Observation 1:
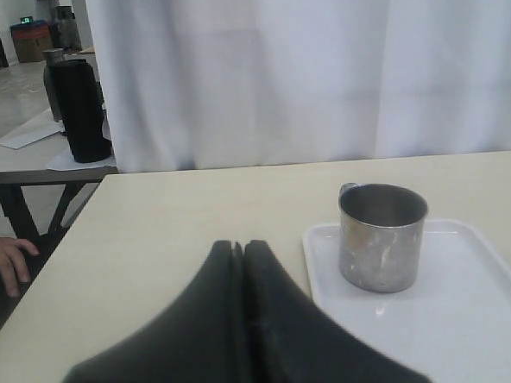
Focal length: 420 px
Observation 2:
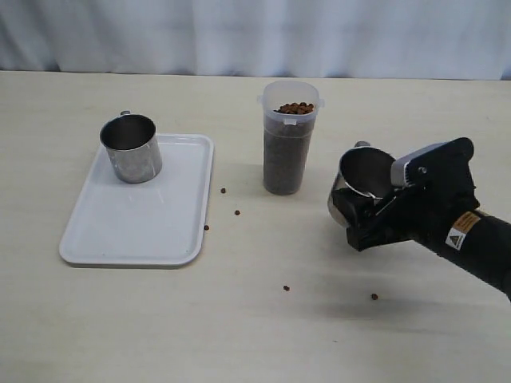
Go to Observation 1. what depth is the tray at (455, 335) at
38.5 cm
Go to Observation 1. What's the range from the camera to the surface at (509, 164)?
68.3 cm
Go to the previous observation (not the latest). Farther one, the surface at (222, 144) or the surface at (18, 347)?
the surface at (222, 144)
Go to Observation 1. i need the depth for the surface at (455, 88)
67.1 cm
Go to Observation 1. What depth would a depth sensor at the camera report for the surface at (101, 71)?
65.5 cm
